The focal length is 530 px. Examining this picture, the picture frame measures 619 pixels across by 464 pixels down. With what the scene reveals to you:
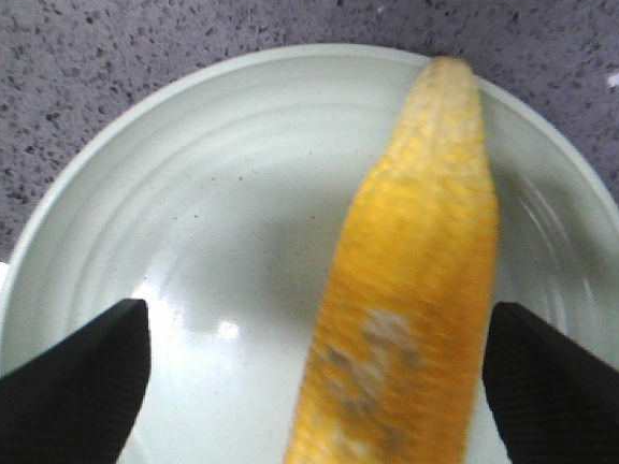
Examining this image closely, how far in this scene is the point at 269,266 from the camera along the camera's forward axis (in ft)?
0.61

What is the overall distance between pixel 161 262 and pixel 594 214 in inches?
5.65

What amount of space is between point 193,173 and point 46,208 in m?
0.04

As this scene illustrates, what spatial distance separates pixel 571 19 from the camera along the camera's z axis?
7.34 inches

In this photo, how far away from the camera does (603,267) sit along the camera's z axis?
0.568 feet

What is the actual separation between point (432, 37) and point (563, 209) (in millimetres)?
74

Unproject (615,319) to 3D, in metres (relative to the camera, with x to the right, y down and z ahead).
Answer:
(0.100, 0.029, 0.175)

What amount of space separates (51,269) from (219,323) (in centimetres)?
5.6

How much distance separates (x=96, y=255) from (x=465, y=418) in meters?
0.12

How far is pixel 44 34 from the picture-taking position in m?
0.18

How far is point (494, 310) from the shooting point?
0.12 meters

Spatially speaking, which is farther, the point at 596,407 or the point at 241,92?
the point at 241,92

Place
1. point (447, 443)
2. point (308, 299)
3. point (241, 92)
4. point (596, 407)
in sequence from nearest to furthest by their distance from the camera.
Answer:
point (596, 407) < point (447, 443) < point (241, 92) < point (308, 299)

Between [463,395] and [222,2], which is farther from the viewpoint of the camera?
[222,2]

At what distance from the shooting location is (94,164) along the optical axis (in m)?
0.16

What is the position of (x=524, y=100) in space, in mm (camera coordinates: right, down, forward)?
(77, -47, 187)

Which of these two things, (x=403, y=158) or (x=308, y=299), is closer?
(x=403, y=158)

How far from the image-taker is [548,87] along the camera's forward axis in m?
0.19

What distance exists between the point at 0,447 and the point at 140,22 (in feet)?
0.50

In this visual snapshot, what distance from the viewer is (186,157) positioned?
0.17m

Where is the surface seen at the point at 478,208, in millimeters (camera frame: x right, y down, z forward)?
(46, -6, 142)

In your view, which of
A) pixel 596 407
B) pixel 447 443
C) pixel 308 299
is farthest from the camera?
pixel 308 299

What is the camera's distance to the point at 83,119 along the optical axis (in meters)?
0.19
